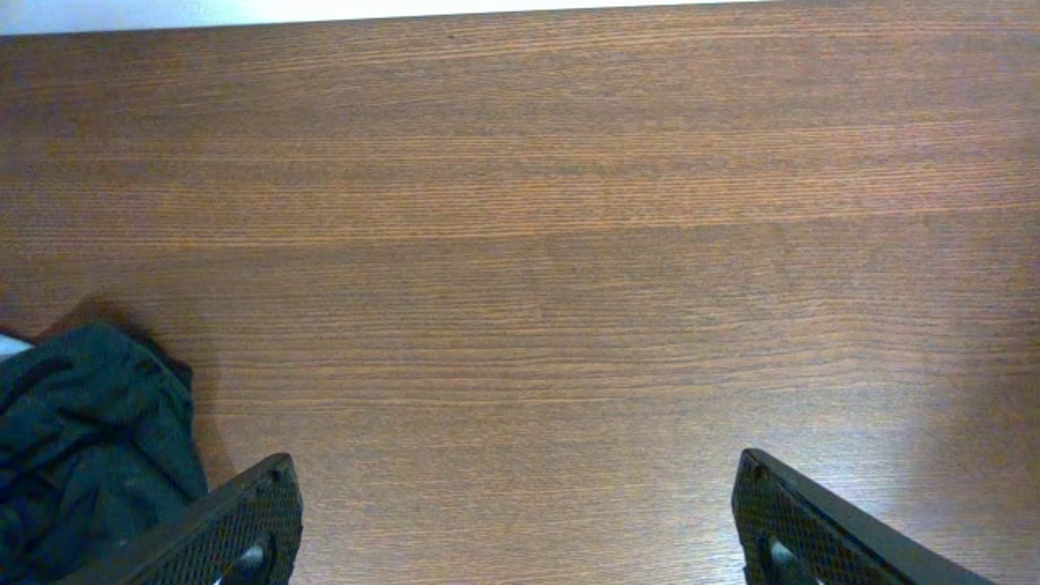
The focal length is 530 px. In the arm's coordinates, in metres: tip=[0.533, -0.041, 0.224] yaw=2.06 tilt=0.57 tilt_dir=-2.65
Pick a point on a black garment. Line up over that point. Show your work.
Black garment: at (103, 476)
Spot straight below the gripper: (520, 390)
Error right in the image ≈ -0.233 m
Error up in the image ≈ -0.049 m
Image right, in the arm's axes = (cos(yaw), sin(yaw)) = (cos(2.06), sin(2.06)) = (-0.470, 0.883)
Image up, in the arm's axes = (-sin(yaw), cos(yaw)) = (-0.883, -0.470)
Move = error right × image right + error up × image up = -0.233 × (-0.470, 0.883) + (-0.049) × (-0.883, -0.470) = (0.153, -0.183) m
New position = tip + move = (0.533, -0.041) + (0.153, -0.183) = (0.686, -0.224) m
Distance to move = √(0.153² + (-0.183)²) = 0.239 m
Already lined up (within 0.02 m)? 0.239 ≥ 0.02, so no
